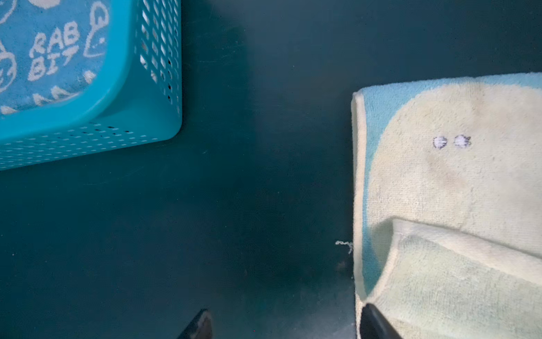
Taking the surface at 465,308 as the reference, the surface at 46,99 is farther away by 77 mm.
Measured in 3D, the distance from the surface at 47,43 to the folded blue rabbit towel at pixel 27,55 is 23 mm.
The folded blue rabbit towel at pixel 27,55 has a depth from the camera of 241 mm.
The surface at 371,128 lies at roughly 174 mm from the camera.
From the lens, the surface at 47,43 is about 239 mm away.
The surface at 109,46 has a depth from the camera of 122 mm.
